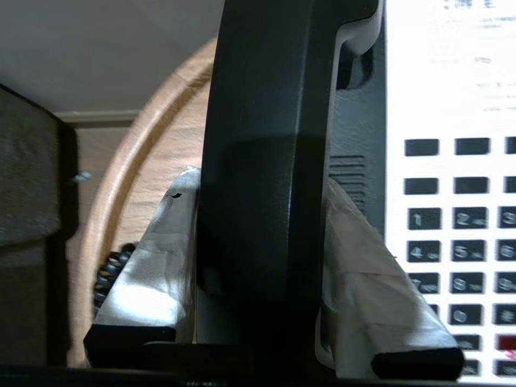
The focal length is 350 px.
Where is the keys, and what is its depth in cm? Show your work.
Location: (468, 252)
Edge pixels: (452, 251), (484, 251)
Span in pixels = 484 − 452 = 32 px
Real span ≈ 1.6 cm
Depth = focal length × real span / span in pixels = 350 × 1.6 / 32 = 17.5 cm
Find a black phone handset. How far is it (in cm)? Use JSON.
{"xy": [264, 135], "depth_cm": 10.5}
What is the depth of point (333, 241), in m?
0.099
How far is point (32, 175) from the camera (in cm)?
62.0
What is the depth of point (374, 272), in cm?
8.7
